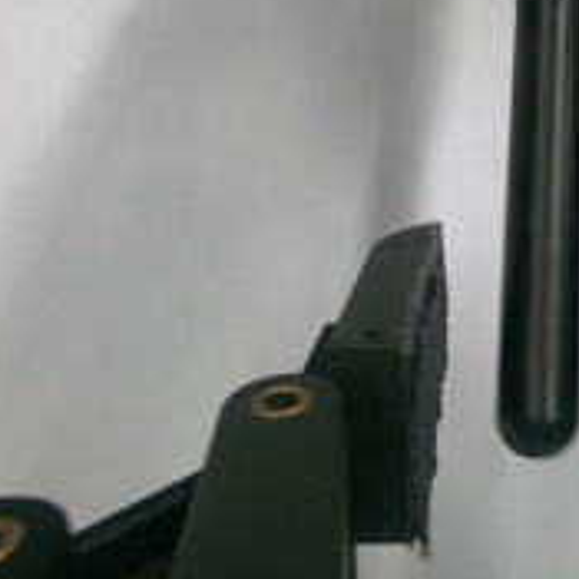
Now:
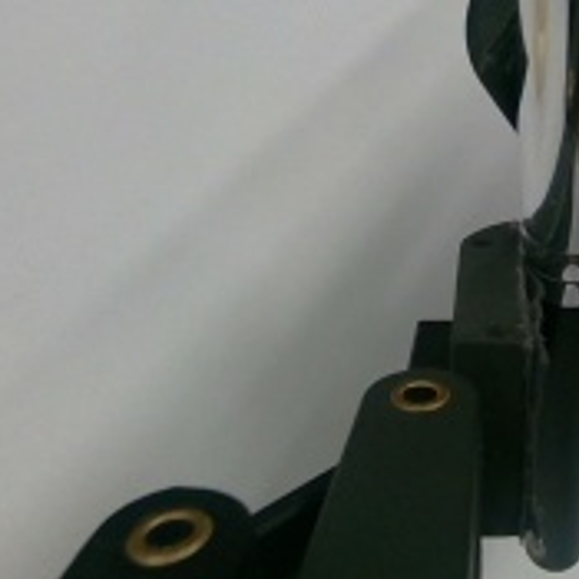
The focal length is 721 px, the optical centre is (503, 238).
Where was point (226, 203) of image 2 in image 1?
out of view
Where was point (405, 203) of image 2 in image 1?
[103, 25]
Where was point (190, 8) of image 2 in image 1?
out of view
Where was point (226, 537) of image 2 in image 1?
on the gripper
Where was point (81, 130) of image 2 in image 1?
out of view
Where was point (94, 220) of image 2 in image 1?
out of view
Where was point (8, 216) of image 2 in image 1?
out of view
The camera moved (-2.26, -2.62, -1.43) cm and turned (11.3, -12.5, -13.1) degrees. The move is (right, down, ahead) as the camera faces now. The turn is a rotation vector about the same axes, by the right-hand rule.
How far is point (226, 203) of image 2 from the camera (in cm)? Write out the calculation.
Match in image 1: out of view, so can't triangulate
Estimated depth ~ 25.2 cm
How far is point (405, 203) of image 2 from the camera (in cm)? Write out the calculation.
Match in image 1: (103, 25)
Lens distortion: small
Corrected for the turn = (103, 25) rotated by (-11.3, 12.5, 13.1) degrees = (336, 126)
Disparity in y = 126 - 203 = -77 px
Pixels from centre = 126 - 238 = -112 px
Depth = (focal length * move down - pixels from centre * move ahead) / disparity = (721 * (-2.62) - (-112) * (-1.43)) / (-77) = (-1889.02 - 160.16) / (-77) = -2049.18 / (-77) = 26.6 cm
